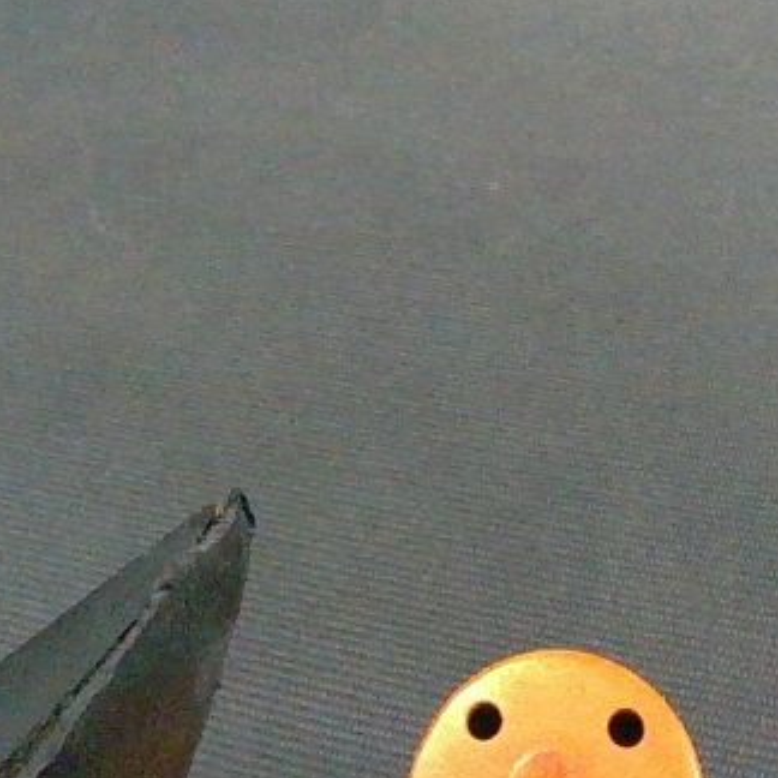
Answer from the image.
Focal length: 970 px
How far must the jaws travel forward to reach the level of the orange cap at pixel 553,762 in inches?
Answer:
0.6 inches
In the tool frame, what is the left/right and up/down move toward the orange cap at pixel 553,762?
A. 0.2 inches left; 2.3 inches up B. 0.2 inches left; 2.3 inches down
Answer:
B
